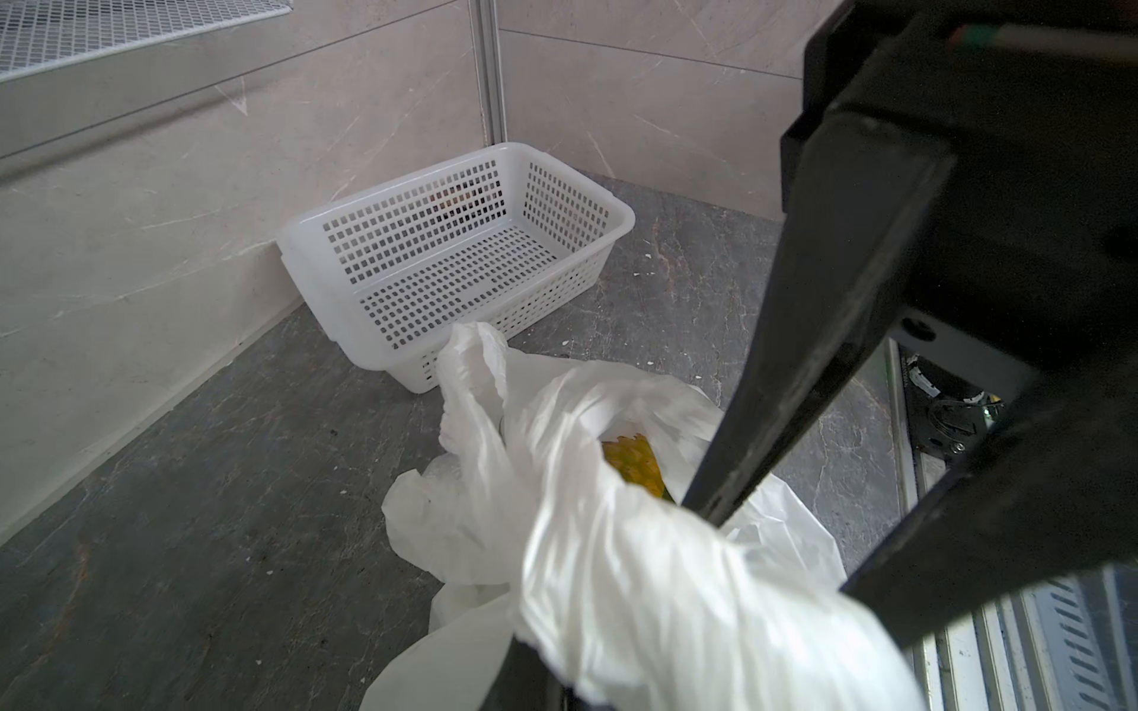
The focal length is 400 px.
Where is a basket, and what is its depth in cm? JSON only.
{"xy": [483, 238], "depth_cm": 61.1}
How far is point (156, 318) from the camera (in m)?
0.406
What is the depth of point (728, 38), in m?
0.595
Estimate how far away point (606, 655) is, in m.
0.062
